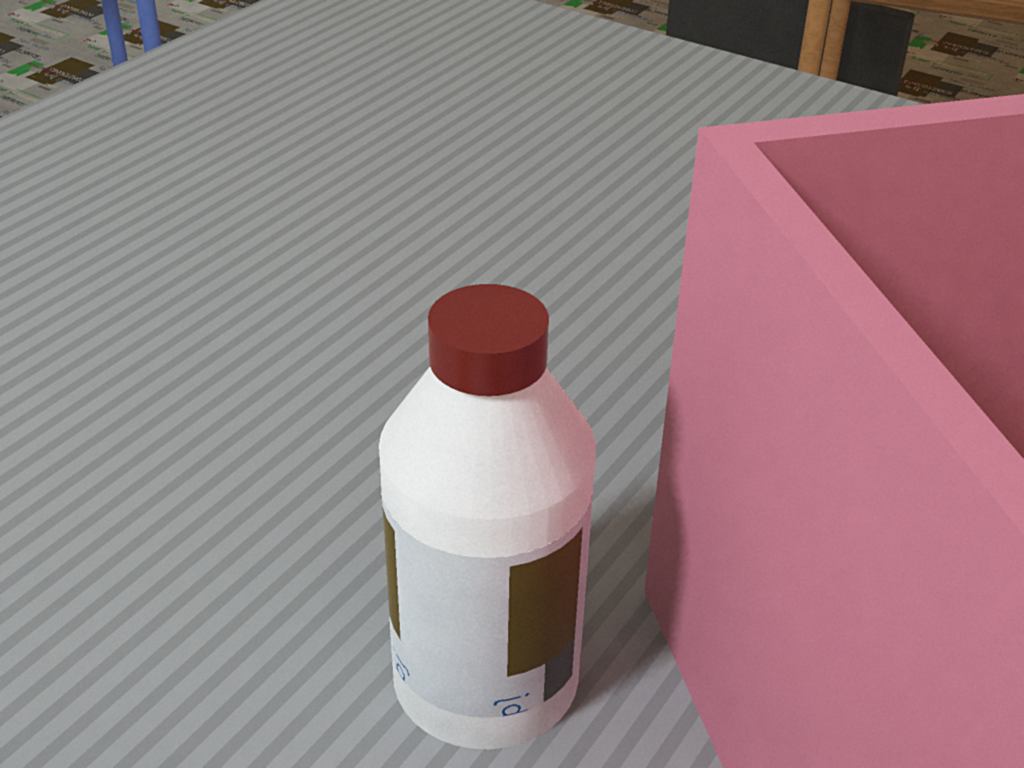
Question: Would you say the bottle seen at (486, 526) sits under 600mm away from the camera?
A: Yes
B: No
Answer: A

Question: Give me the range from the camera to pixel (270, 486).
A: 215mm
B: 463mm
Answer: B

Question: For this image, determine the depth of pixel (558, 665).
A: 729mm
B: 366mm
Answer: B

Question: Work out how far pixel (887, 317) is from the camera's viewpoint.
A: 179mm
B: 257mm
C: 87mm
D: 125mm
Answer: B

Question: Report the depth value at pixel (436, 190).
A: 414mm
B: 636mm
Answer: B

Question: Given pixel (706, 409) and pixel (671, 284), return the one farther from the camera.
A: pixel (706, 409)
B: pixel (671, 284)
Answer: B

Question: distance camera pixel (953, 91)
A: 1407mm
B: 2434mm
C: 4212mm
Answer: B

